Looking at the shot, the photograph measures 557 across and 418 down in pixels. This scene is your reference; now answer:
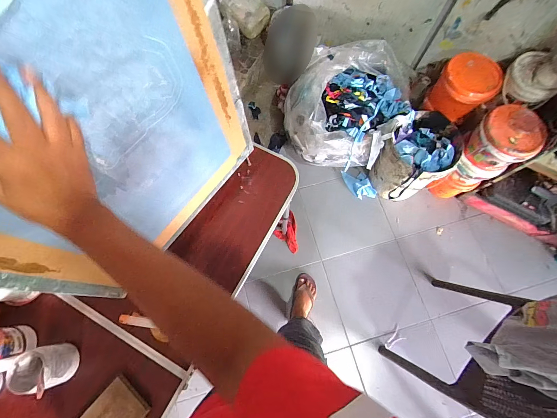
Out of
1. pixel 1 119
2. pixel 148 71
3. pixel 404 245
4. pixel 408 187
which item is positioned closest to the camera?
pixel 1 119

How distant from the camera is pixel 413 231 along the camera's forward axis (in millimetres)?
1510

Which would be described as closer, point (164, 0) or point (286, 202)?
point (164, 0)

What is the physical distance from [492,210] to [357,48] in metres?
1.014

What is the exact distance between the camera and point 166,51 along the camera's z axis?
0.373m

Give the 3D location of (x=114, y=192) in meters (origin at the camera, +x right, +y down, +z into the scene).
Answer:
(-0.255, -0.026, 0.439)

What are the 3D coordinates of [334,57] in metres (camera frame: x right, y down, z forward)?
(0.265, -0.712, 1.324)

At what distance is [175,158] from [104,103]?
0.583 ft

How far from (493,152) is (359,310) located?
86.8 cm

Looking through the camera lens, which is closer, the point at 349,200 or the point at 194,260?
the point at 194,260

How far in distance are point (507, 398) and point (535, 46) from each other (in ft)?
3.776

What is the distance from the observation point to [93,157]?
1.224 ft

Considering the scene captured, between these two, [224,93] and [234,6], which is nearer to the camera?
[224,93]

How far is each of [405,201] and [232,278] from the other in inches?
42.96

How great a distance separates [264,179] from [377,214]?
0.873 metres

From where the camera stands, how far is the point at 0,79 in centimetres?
23.8

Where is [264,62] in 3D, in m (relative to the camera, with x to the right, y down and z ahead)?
(-0.081, -0.840, 1.613)

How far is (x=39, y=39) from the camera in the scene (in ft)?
0.847

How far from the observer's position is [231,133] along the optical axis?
617 millimetres

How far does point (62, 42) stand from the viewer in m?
0.275

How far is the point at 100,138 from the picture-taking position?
0.365 metres

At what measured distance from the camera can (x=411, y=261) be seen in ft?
4.557

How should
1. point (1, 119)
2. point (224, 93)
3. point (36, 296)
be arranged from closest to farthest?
point (1, 119), point (224, 93), point (36, 296)
